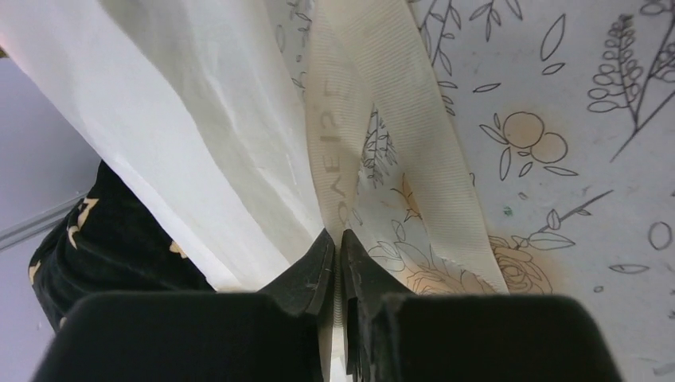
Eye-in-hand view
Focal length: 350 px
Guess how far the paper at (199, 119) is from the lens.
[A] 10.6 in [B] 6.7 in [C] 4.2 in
B
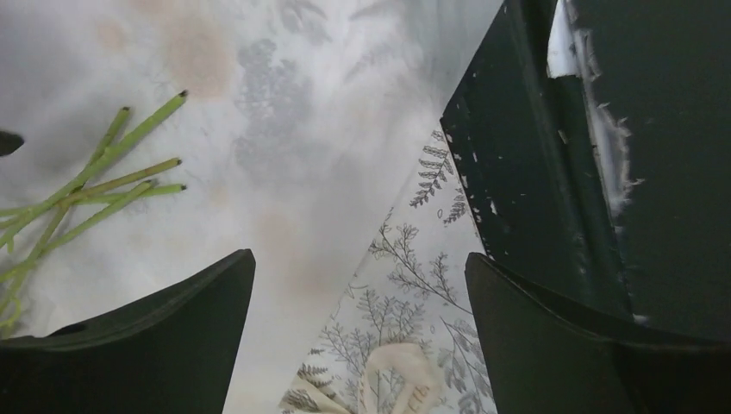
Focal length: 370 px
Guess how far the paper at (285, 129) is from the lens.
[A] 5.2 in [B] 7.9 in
B
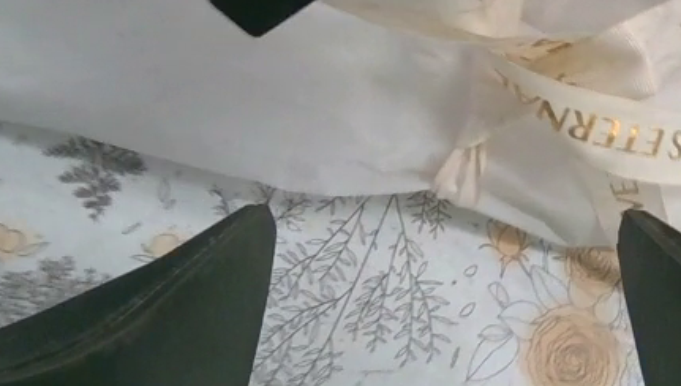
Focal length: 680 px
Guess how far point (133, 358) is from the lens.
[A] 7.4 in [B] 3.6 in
B
